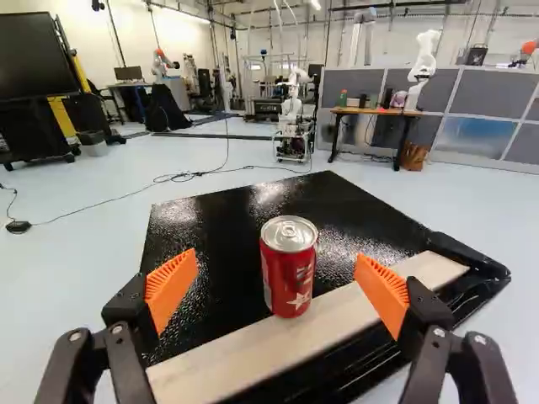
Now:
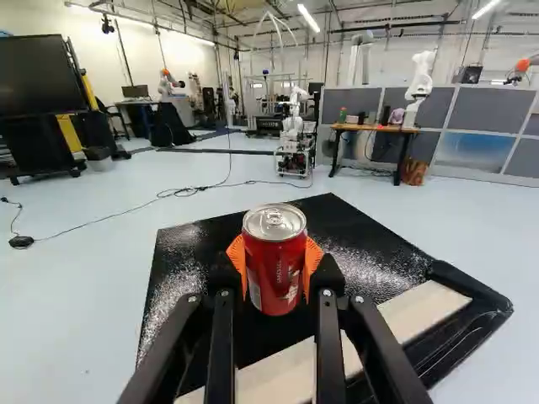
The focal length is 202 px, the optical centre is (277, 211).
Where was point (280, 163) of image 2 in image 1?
[278, 148]
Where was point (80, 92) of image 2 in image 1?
[71, 73]
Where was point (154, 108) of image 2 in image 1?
[148, 90]
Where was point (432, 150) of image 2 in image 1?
[433, 135]
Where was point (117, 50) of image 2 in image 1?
[108, 28]
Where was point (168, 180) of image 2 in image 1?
[164, 165]
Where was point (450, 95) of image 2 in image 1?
[454, 77]
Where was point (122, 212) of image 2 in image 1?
[119, 197]
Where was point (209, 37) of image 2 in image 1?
[204, 15]
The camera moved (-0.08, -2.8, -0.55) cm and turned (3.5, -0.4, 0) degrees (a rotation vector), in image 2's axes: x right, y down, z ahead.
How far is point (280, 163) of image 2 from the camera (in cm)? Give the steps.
Same point in image 1: (278, 148)
Lens distortion: small
With the camera's turn undone = (278, 148) rotated by (-3.5, 0.4, 0) degrees = (279, 161)
Disparity in y = 161 - 163 = -2 px, too small to triangulate
Depth by eye ~ 312.7 cm
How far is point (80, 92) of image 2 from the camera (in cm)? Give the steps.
Same point in image 1: (71, 73)
Lens distortion: too large to triangulate
Depth by eye ~ 247.2 cm
